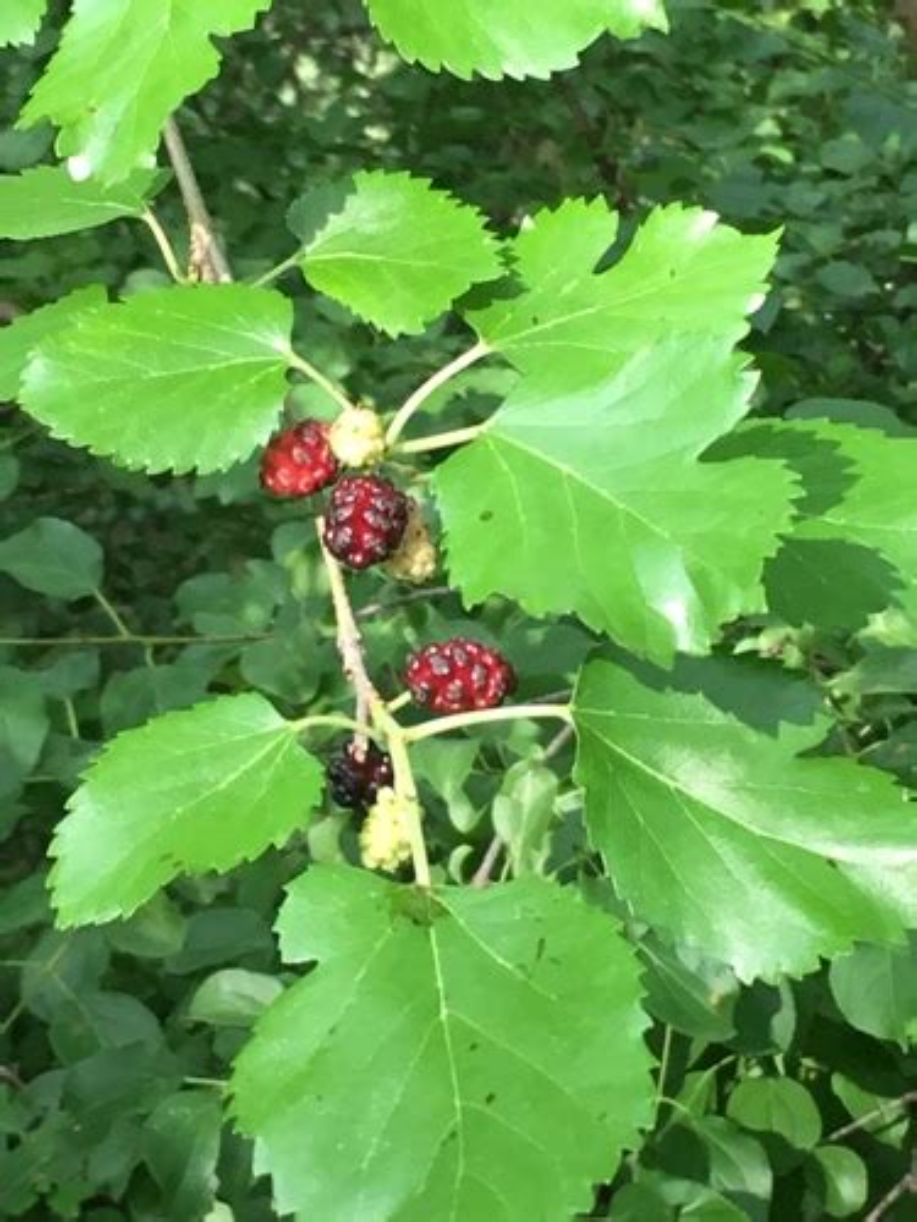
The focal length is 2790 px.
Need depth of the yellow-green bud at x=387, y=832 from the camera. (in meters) Close to 0.507 m.
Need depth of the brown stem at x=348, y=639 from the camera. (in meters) Close to 0.517 m.
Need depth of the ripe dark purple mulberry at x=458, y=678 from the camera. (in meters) Close to 0.533 m.
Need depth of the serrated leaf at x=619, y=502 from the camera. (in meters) Close to 0.477 m.
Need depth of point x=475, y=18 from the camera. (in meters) Close to 0.512 m.
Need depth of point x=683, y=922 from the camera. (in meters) Close to 0.499 m.
